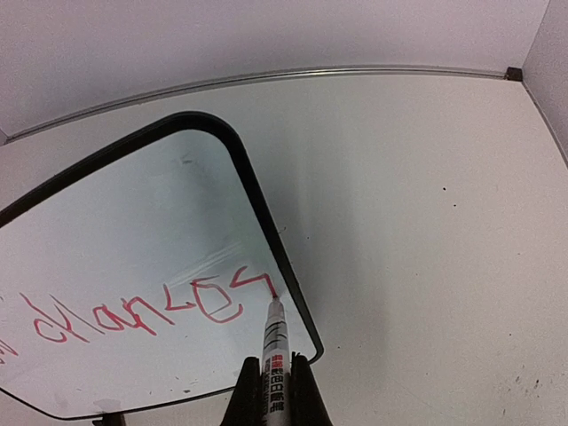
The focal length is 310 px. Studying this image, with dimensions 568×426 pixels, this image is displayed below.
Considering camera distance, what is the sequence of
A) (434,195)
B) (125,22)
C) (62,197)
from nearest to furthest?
(62,197) < (434,195) < (125,22)

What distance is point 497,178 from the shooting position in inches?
11.52

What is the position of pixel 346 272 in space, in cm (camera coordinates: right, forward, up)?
(6.4, 27.7, -5.3)

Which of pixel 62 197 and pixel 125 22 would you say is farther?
pixel 125 22

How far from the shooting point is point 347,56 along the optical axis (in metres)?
0.43

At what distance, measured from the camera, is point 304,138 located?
0.36 metres

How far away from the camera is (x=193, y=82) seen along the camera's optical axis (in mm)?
479

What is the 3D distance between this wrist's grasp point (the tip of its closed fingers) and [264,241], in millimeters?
56

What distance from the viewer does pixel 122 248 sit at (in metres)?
0.12

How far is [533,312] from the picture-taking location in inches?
8.62

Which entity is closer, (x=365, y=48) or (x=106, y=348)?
(x=106, y=348)

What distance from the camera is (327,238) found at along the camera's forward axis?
29.6 cm

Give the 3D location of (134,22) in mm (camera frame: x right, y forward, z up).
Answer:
(-218, 368, 293)

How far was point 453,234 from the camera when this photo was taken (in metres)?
0.27

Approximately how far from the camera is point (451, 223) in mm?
280

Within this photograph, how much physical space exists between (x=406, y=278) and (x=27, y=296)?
291mm

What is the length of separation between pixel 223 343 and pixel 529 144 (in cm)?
43.1

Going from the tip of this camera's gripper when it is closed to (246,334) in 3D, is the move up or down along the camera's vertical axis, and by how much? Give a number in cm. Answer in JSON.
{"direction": "down", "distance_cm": 2.1}

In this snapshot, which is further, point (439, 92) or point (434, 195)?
point (439, 92)

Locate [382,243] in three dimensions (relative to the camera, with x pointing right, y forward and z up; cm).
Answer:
(10.1, 28.4, -2.7)

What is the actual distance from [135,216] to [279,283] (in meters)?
0.08

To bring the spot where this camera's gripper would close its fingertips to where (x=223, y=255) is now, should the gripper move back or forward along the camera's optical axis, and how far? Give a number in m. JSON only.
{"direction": "forward", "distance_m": 0.039}

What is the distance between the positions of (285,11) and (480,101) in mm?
306

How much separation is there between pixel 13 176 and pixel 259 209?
24.84 inches

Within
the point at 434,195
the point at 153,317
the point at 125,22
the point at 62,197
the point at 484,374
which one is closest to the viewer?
the point at 62,197

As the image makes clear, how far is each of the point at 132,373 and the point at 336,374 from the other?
165 mm

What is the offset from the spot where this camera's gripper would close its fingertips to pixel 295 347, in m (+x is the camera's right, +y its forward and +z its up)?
(0.010, 0.105, -0.040)
